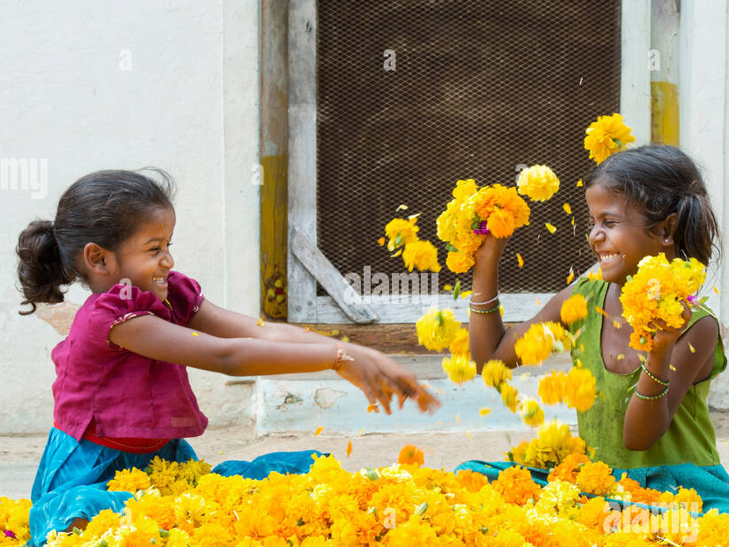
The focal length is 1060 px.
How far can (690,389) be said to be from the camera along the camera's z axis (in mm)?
2866

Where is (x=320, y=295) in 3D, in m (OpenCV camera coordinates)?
(-0.24, 0.12, 5.72)

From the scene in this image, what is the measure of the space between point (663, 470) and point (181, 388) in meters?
1.34

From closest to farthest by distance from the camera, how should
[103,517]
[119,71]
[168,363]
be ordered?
[103,517], [168,363], [119,71]

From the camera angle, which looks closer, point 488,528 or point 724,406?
point 488,528

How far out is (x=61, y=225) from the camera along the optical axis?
2.92m

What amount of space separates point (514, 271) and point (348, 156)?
1122mm

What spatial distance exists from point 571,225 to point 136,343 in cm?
373

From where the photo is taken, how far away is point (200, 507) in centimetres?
251

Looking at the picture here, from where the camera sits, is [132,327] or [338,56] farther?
[338,56]

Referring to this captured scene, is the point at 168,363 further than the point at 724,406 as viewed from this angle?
No

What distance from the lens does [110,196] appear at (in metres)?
2.83

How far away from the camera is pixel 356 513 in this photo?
2296 mm

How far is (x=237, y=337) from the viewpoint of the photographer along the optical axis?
9.64 ft

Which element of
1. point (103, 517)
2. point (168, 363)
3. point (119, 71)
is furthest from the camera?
point (119, 71)

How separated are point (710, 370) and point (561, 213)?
3222 mm

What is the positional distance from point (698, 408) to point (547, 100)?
3.21 m

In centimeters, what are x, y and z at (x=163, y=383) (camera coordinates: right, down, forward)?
(-55, 30, 291)

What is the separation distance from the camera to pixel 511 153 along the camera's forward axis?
19.2 feet

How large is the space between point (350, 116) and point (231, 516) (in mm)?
3545

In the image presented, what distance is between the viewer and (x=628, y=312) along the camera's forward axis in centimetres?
233

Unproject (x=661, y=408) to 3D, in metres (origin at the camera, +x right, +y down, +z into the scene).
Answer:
(0.73, 0.33, 2.59)

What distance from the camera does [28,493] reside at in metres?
4.31
